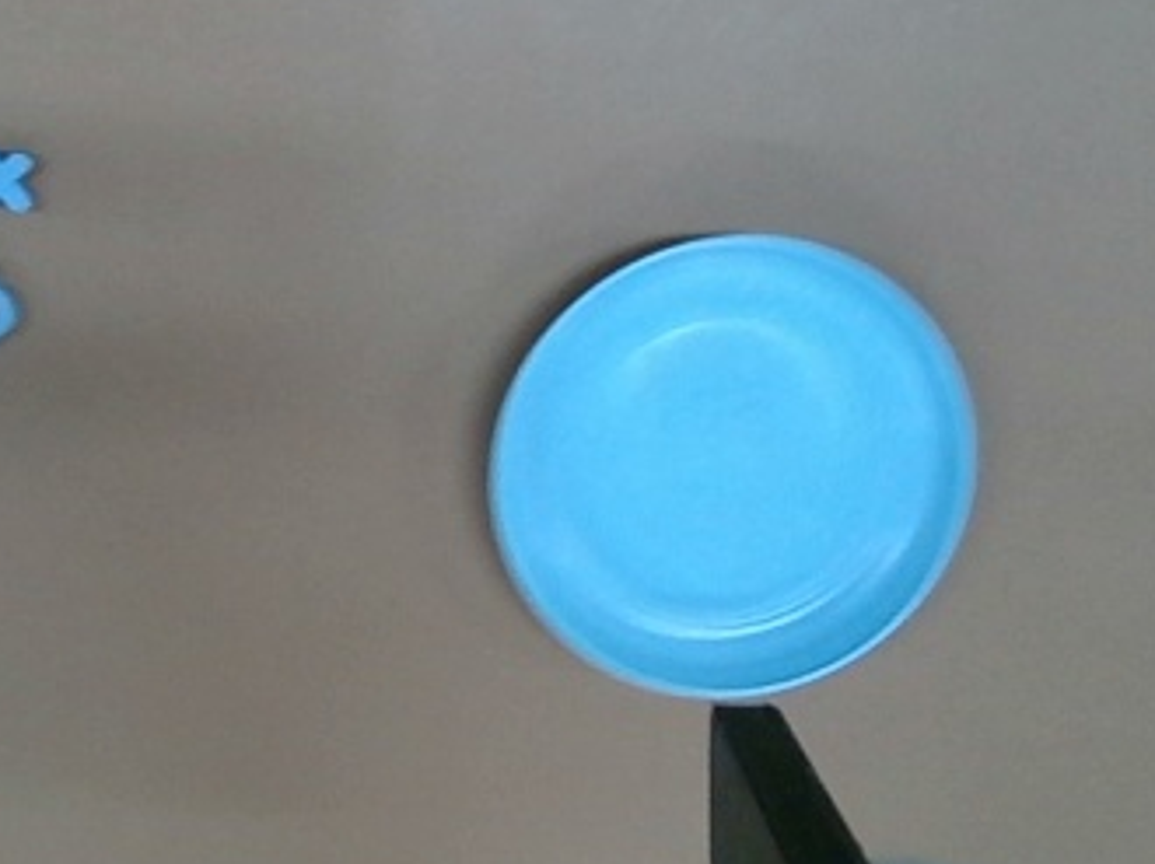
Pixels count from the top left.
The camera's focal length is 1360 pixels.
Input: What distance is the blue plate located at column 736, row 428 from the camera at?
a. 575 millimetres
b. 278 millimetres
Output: a
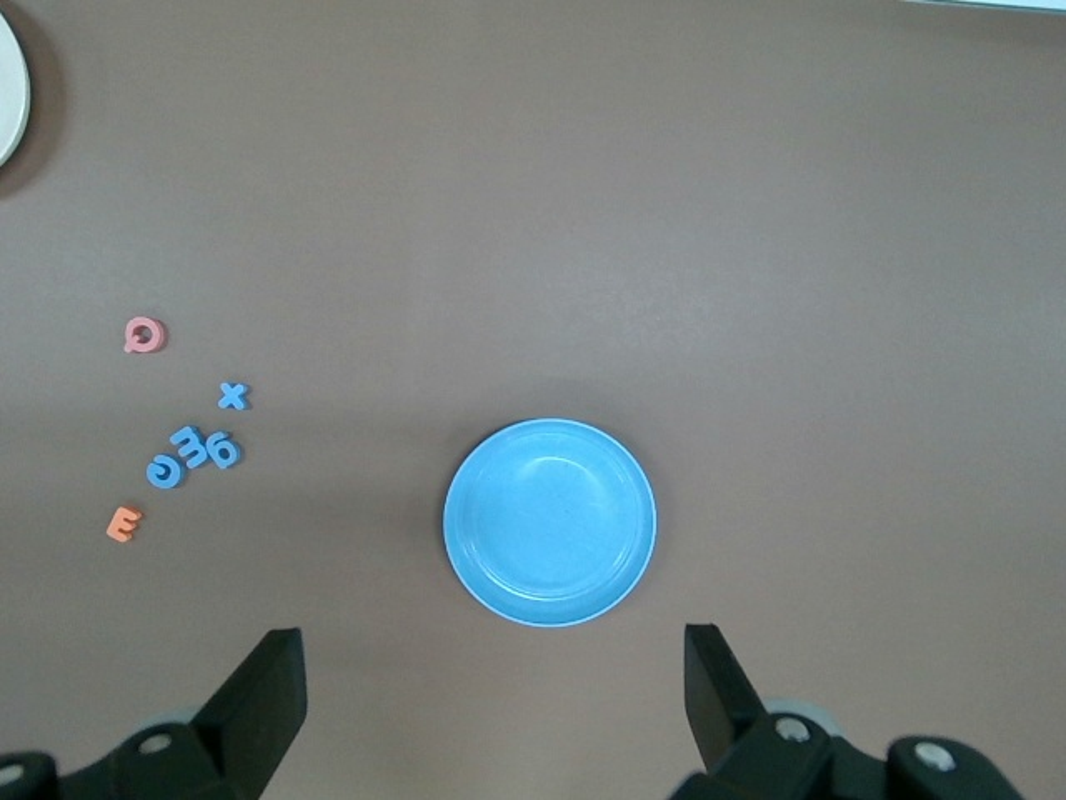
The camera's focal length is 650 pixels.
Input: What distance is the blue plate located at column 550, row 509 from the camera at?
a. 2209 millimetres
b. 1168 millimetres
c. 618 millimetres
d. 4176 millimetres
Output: c
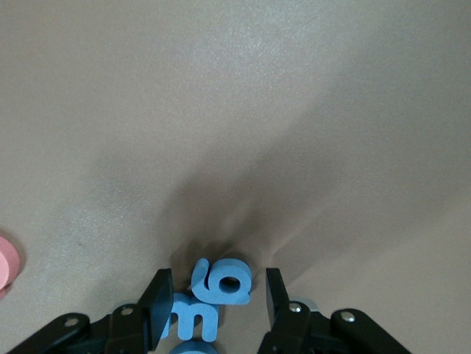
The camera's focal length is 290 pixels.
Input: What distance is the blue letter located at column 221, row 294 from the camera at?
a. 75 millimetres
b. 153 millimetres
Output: b
